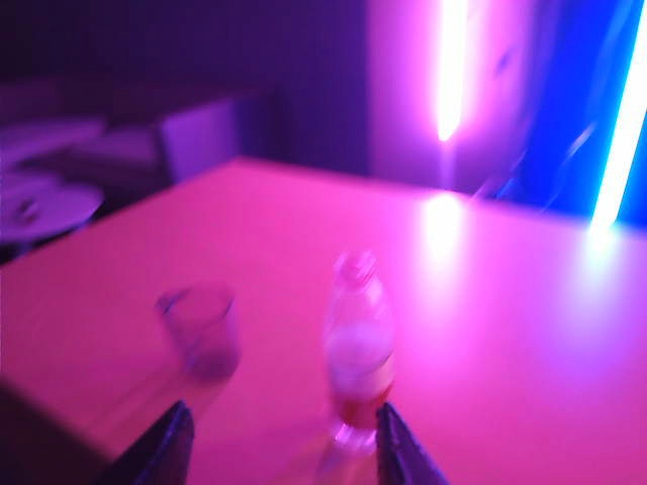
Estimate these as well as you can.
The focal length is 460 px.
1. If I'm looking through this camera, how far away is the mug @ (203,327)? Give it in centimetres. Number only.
53.7
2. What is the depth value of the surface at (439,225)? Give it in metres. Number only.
0.960
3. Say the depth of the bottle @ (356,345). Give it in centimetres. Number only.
40.8
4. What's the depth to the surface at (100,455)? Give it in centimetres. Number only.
50.7
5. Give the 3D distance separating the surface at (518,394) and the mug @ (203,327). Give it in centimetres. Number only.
38.4
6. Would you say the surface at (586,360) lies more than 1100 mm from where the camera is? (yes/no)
no
